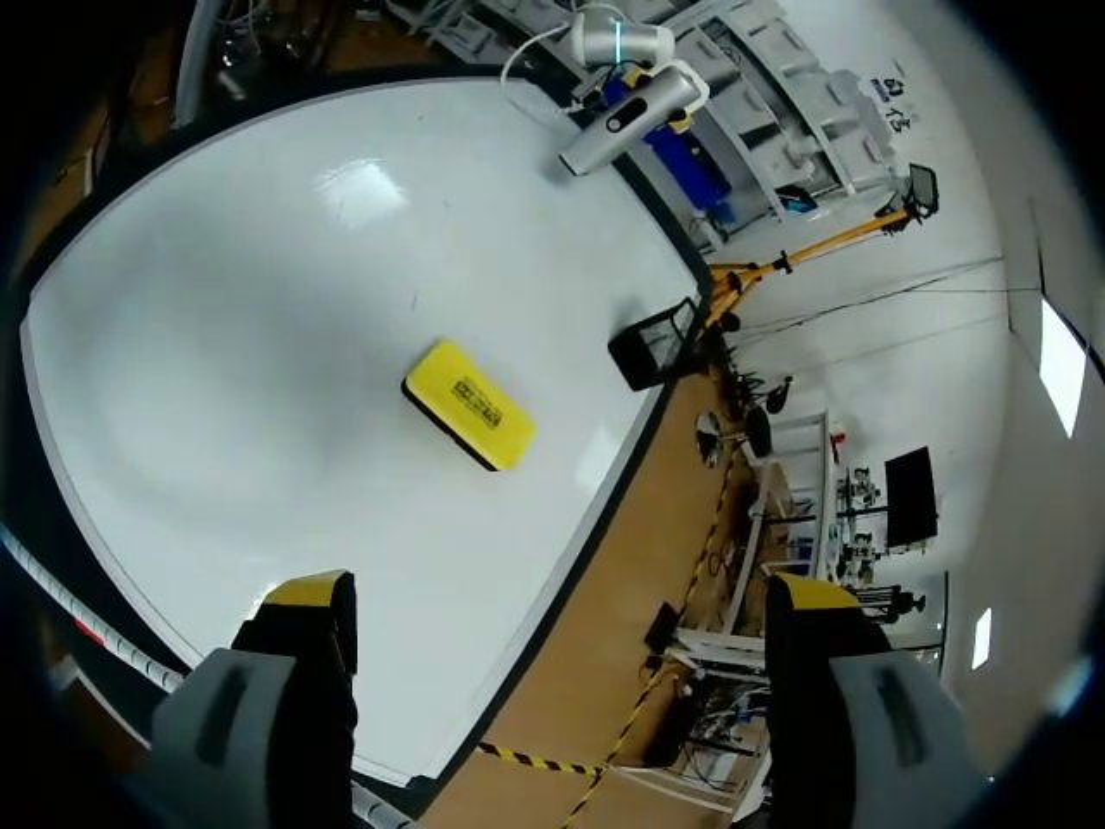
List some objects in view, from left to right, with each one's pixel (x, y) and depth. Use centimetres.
- yellow whiteboard eraser: [448, 386]; 26.3 cm
- grey storage bin: [781, 161]; 114.4 cm
- white metal workbench: [812, 434]; 260.0 cm

